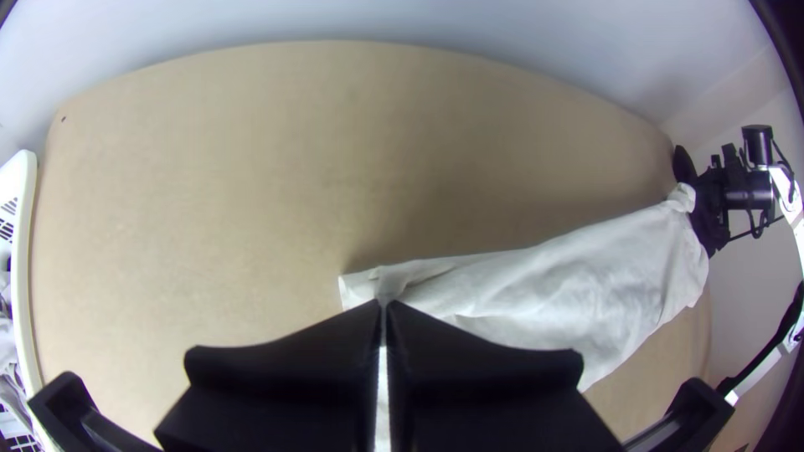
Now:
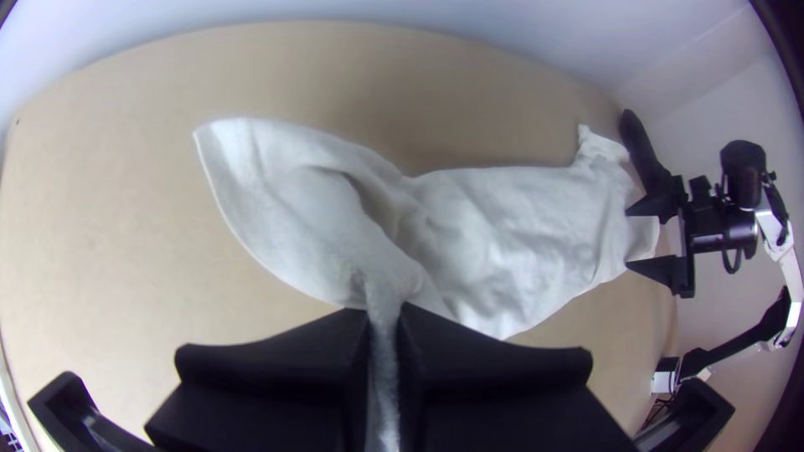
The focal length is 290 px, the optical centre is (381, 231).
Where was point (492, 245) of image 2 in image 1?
[599, 303]
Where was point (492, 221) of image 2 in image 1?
[600, 279]
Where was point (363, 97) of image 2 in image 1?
[488, 144]
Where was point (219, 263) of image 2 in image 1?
hidden
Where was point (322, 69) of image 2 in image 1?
[446, 108]
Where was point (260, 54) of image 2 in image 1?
[378, 83]
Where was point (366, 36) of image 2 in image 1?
[476, 74]
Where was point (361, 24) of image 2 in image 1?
[468, 59]
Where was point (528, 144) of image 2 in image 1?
[613, 193]
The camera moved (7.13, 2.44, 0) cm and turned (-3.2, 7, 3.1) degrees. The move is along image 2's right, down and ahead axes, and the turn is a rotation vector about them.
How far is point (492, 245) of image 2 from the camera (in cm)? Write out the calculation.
In image 1: (599, 303)
Lens distortion: too large to triangulate
Estimated depth ≈ 20.9 cm
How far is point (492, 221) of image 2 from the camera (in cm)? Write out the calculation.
In image 1: (600, 279)
Lens distortion: too large to triangulate
Estimated depth ≈ 21.7 cm
